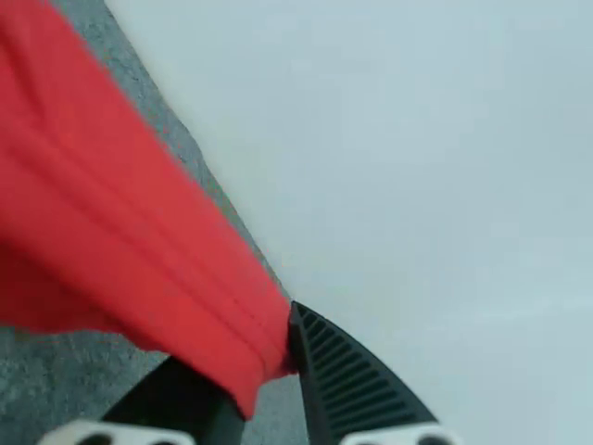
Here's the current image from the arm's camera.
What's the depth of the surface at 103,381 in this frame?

Around 0.279 m.

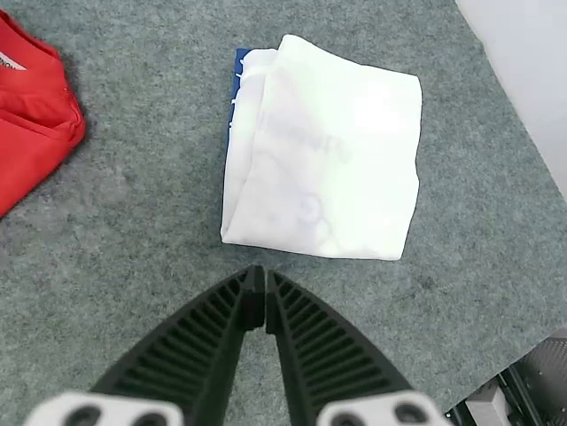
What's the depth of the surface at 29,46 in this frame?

Around 0.300 m.

